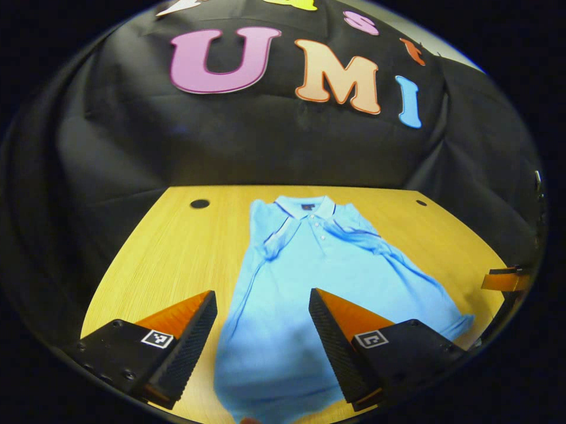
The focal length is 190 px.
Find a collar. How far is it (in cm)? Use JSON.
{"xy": [290, 204], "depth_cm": 47.7}
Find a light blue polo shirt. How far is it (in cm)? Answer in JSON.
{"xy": [319, 248], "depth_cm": 33.3}
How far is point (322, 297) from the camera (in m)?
0.12
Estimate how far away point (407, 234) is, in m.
0.39
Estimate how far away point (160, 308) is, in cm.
19.7
